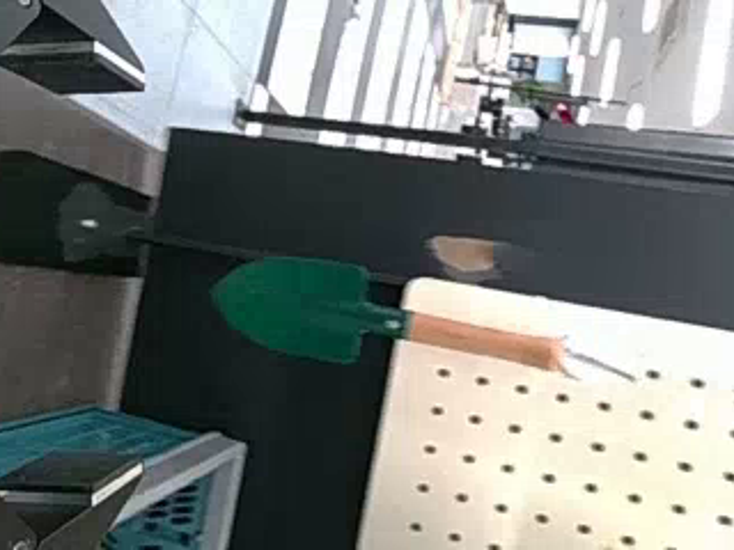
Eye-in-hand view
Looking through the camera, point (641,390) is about 1.1 feet away.
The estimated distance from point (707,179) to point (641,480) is 5.8 feet.
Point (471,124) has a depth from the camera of 19.8 feet.
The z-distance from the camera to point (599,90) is 17.5 feet.
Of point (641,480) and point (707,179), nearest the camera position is point (641,480).
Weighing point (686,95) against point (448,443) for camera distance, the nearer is point (448,443).
